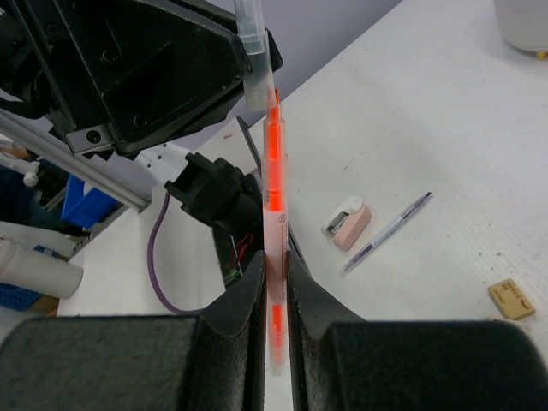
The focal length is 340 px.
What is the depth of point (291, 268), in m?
0.118
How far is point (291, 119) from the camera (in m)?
0.633
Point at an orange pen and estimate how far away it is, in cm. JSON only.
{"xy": [275, 200], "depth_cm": 12.7}
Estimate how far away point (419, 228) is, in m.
0.385
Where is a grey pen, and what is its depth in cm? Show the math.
Position in the image: (385, 235)
Edges: (341, 273), (431, 193)
Size in the image = sqrt((431 - 341)^2 + (273 - 193)^2) = 120 px
True size ≈ 14.4 cm
Depth = focal length * true size / size in the image = 340 * 14.4 / 120 = 40.8 cm
